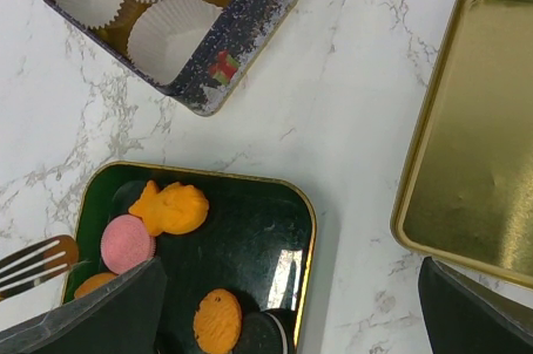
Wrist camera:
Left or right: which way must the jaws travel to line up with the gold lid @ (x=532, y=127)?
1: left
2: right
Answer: 2
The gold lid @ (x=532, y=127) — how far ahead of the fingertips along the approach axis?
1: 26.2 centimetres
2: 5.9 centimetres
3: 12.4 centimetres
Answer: 3
